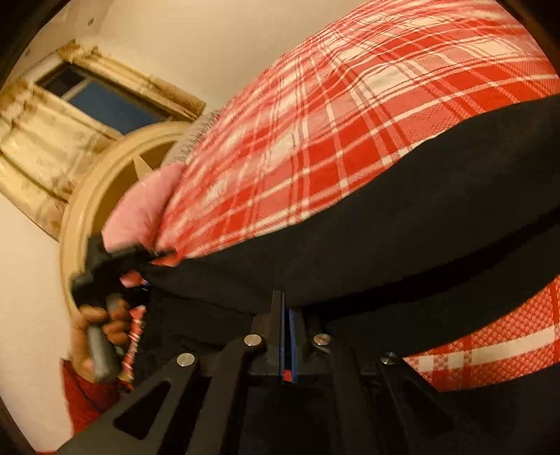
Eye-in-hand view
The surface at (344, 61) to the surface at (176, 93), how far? 72.4 in.
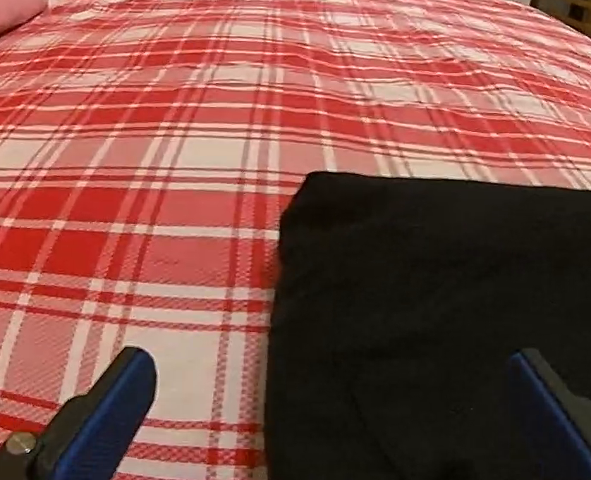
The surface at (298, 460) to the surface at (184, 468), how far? 2.0 in.
